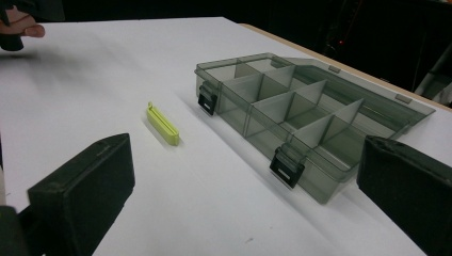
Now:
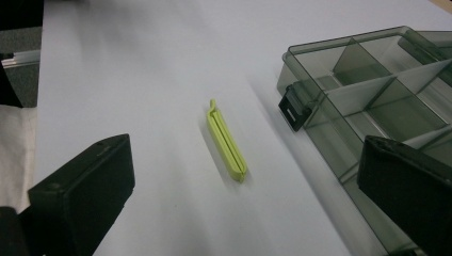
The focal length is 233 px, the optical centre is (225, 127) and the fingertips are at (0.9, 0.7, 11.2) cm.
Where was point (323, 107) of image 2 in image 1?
[224, 92]
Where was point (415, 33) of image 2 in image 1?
[279, 58]
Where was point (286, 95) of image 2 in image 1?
[200, 92]
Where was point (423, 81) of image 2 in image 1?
[287, 81]
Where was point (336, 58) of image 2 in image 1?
[232, 72]
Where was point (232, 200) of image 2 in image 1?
[172, 155]
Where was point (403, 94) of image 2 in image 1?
[279, 89]
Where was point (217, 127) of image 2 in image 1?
[155, 115]
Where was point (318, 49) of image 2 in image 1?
[218, 66]
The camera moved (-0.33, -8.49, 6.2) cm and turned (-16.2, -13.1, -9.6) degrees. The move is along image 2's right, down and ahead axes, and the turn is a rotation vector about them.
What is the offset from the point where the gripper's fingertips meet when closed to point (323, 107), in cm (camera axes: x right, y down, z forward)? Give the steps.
Same point in image 1: (224, 92)
Lens distortion: small
With the camera's turn undone = (224, 92) rotated by (16.2, 13.1, 9.6) degrees = (293, 23)
Disparity in y = 23 − 107 = -84 px
Pixels from centre = 23 − 127 = -104 px
Depth = (focal length × move down − pixels from centre × move ahead) / disparity = (233 × (-8.49) − (-104) × 6.2) / (-84) = (-1978.17 − (-644.8)) / (-84) = -1333.37 / (-84) = 15.9 cm
Right of the camera = (x − centre x) × depth / focal length = (323 − 225) × 15.9 / 233 = 6.7 cm
Down from the camera = (y − centre y) × depth / focal length = (107 − 127) × 15.9 / 233 = -1.4 cm
Offset = (right, down, depth) − fingertips = (6.7, -1.4, 15.9) − (0.9, 0.7, 11.2) = (5.8, -2.1, 4.7) cm
If I closed now, would that point be between the fingertips? no
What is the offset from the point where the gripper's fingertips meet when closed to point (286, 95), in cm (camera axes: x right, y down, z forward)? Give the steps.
Same point in image 1: (200, 92)
Lens distortion: small
With the camera's turn undone = (200, 92) rotated by (16.2, 13.1, 9.6) degrees = (267, 20)
Disparity in y = 20 − 95 = -75 px
Pixels from centre = 20 − 127 = -107 px
Depth = (focal length × move down − pixels from centre × move ahead) / disparity = (233 × (-8.49) − (-107) × 6.2) / (-75) = (-1978.17 − (-663.4)) / (-75) = -1314.77 / (-75) = 17.5 cm
Right of the camera = (x − centre x) × depth / focal length = (286 − 225) × 17.5 / 233 = 4.6 cm
Down from the camera = (y − centre y) × depth / focal length = (95 − 127) × 17.5 / 233 = -2.4 cm
Offset = (right, down, depth) − fingertips = (4.6, -2.4, 17.5) − (0.9, 0.7, 11.2) = (3.7, -3.1, 6.3) cm
If I closed now, would that point be between the fingertips? no
